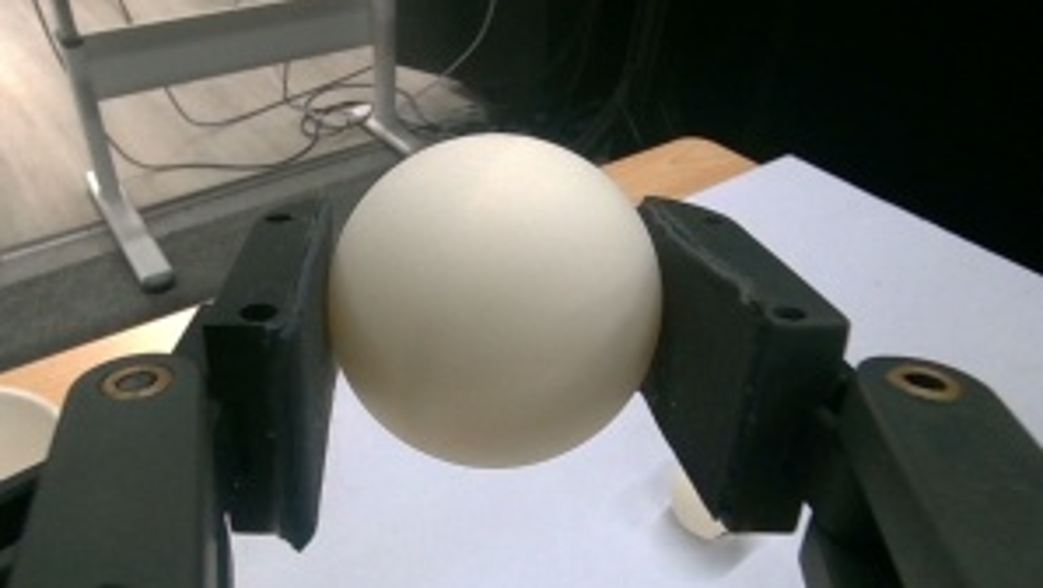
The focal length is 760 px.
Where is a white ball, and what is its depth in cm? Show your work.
Location: (495, 264)
Endpoints: (495, 134), (495, 463)
Apparent size = 463 - 134 = 329 px
Real size: about 4.5 cm
Distance = focal length * real size / apparent size = 760 * 4.5 / 329 = 10.4 cm
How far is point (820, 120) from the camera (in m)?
1.422
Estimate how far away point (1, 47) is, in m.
2.628
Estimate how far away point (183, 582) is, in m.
0.054
